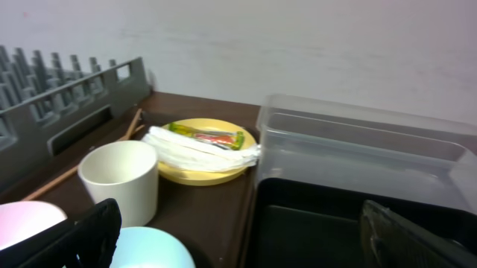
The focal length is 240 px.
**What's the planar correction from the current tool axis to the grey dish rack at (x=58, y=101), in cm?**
28.9 left, 4.3 down

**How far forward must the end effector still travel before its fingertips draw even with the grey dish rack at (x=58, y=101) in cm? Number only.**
29.8

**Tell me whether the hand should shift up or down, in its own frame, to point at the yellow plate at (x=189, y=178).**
down

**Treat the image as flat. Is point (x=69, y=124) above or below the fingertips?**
above

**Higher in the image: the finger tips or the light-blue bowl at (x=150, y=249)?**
the finger tips

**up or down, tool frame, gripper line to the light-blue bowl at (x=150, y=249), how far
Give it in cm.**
12.6 down

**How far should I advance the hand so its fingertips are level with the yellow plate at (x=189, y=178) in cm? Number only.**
22.5

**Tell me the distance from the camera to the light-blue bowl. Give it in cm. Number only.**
23.0

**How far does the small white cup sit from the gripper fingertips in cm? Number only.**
23.9

